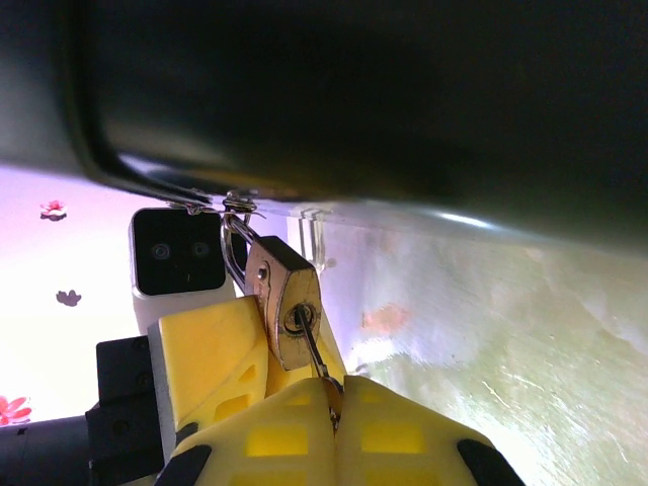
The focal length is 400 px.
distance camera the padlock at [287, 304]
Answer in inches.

3.9 inches

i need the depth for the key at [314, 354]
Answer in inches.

4.2 inches

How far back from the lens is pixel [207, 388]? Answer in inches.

4.3 inches

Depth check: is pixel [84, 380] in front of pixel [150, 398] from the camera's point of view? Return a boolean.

False

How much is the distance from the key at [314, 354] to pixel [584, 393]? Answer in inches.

3.2 inches

